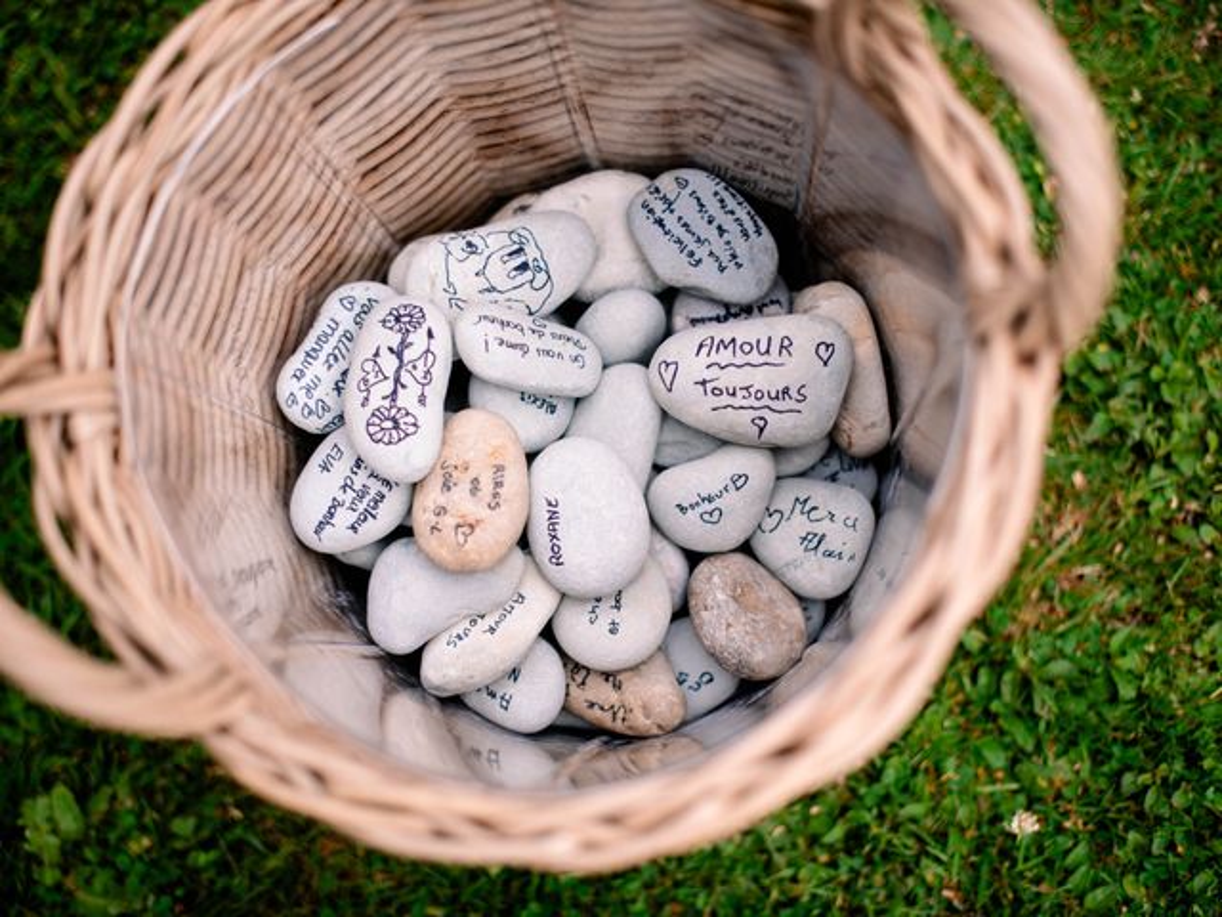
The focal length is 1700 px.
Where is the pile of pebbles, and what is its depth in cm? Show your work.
Pixel: (592, 455)
Edges: (306, 467), (884, 438)
Size in pixels = sqrt((884 - 306)^2 + (467 - 438)^2) = 579 px
Actual size ≈ 26.1 cm
Depth = focal length * actual size / size in pixels = 1700 * 26.1 / 579 = 76.6 cm
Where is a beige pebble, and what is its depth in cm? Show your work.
Pixel: (472, 493)
Edges: (455, 572), (491, 413)
Size in pixels = sqrt((491 - 455)^2 + (572 - 413)^2) = 163 px
Actual size ≈ 7.1 cm
Depth = focal length * actual size / size in pixels = 1700 * 7.1 / 163 = 74.0 cm
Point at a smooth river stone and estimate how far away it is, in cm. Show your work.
Pixel: (757, 379)
Edges: (650, 383), (848, 375)
Size in pixels = sqrt((848 - 650)^2 + (383 - 375)^2) = 198 px
Actual size ≈ 8.8 cm
Depth = focal length * actual size / size in pixels = 1700 * 8.8 / 198 = 75.6 cm
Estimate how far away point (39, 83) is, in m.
0.925
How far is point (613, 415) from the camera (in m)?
0.781
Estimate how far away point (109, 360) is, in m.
0.667
